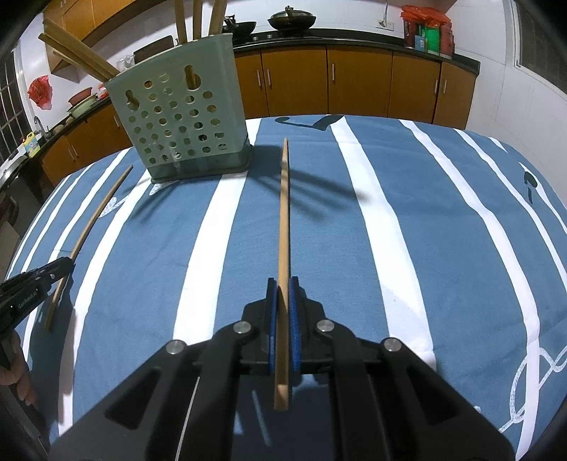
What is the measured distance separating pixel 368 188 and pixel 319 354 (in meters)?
0.161

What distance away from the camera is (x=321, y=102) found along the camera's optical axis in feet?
3.841

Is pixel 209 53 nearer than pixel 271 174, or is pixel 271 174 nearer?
pixel 209 53

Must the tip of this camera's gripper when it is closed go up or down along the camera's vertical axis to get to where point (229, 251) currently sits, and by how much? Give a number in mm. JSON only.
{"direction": "up", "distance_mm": 22}

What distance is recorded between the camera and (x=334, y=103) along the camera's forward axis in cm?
117.0

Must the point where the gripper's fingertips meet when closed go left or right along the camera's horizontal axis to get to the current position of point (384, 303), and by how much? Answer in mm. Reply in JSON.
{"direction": "right", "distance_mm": 61}

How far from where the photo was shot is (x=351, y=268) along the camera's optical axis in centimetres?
13.7

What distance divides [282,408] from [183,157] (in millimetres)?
234

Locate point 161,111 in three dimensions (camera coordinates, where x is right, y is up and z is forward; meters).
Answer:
(-0.115, 0.114, 0.161)

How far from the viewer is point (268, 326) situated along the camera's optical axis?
0.264 ft

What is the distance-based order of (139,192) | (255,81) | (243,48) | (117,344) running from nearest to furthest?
(117,344) < (139,192) < (243,48) < (255,81)

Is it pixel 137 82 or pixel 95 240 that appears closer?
pixel 137 82

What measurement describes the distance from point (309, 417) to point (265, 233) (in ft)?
0.419

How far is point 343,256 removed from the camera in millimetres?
143

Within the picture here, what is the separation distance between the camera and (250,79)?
3.474 feet

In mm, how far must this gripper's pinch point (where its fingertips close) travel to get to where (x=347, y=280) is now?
40

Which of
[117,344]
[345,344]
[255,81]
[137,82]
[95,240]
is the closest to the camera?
[345,344]

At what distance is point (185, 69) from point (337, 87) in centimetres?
127.4

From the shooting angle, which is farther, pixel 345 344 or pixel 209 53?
pixel 209 53

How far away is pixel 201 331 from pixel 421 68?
5.342 feet

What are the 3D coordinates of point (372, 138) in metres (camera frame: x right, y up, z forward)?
(0.120, 0.124, 0.253)

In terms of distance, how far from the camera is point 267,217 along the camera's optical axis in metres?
0.173

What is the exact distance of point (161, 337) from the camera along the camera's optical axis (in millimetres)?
114

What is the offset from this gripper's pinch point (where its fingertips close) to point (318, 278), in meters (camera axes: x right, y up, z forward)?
(0.022, 0.007, 0.005)

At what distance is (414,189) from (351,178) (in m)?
0.066

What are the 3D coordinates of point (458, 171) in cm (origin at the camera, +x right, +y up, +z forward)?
(22.4, 7.6, 20.2)

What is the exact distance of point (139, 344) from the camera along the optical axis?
0.110 m
